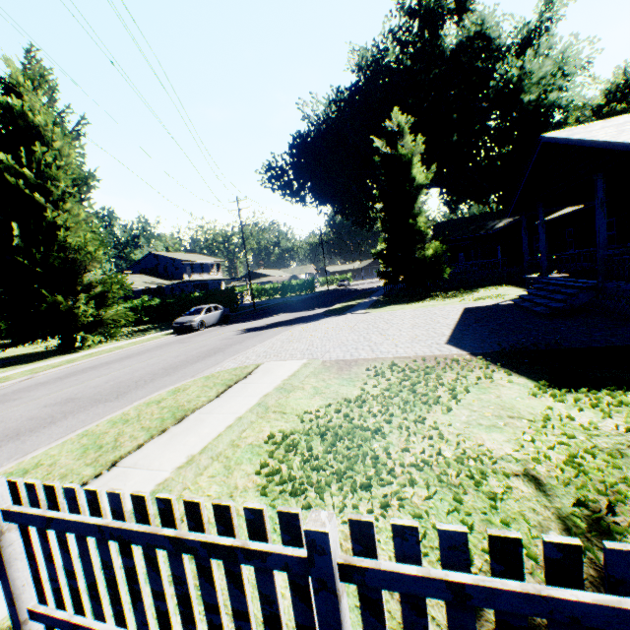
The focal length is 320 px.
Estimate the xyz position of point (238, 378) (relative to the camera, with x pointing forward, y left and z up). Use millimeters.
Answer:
(8375, 2028, -1688)

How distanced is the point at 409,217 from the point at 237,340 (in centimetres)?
1598

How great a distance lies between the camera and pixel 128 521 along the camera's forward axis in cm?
194

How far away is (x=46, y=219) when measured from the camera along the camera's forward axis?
1933cm

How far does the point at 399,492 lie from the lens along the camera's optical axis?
11.6 ft

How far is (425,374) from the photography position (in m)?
7.00

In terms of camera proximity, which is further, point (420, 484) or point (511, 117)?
point (511, 117)

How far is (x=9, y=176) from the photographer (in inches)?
672

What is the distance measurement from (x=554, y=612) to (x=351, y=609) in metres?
2.05

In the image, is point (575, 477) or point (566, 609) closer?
point (566, 609)

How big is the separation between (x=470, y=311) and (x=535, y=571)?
42.5 feet

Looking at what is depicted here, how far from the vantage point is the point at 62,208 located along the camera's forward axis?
19.3 m

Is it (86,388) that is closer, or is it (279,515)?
(279,515)

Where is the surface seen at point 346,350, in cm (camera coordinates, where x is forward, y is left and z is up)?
(1021, -104, -116)

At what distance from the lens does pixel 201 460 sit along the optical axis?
452cm

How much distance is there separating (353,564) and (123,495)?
1436mm

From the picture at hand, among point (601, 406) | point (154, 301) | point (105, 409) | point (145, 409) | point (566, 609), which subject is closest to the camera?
point (566, 609)

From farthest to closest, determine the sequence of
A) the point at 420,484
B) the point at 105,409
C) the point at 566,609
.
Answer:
the point at 105,409
the point at 420,484
the point at 566,609

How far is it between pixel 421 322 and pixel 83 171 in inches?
952

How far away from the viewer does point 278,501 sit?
3.65 m

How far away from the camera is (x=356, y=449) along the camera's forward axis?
435cm

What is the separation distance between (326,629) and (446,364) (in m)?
6.74

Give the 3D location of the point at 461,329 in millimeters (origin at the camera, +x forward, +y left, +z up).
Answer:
(11086, -5145, -502)
